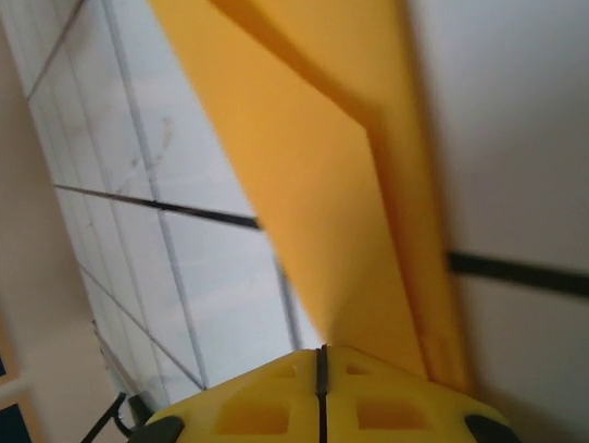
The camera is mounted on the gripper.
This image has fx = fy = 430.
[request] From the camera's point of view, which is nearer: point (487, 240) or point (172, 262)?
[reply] Point (487, 240) is closer to the camera.
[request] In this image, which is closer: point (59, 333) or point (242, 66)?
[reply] Looks like point (242, 66).
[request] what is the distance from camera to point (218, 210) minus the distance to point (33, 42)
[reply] My estimate is -0.216 meters.
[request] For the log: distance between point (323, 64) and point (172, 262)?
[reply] Roughly 0.155 meters.
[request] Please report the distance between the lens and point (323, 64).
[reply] Estimated at 0.077 meters.
